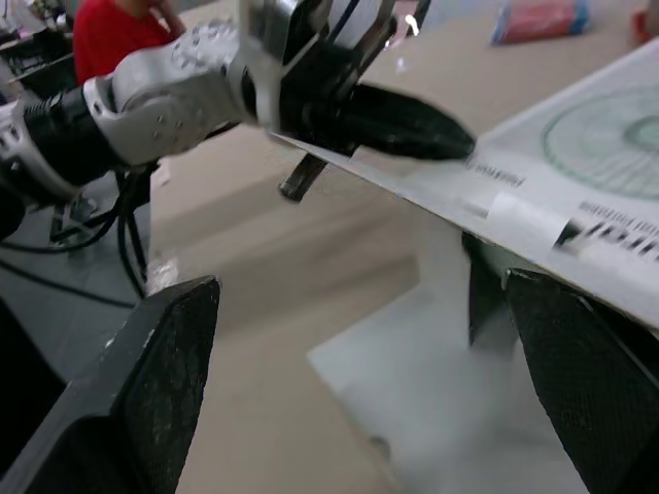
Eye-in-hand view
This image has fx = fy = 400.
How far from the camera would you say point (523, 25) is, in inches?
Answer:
21.6 in.
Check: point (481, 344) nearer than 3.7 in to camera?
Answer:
Nope.
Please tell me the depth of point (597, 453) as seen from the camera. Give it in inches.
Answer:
2.7 in.
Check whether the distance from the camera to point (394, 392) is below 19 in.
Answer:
Yep.
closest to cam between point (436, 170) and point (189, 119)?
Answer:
Point (436, 170).
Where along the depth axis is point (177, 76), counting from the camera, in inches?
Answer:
9.6 in.
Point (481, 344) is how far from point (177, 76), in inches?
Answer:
9.3 in.
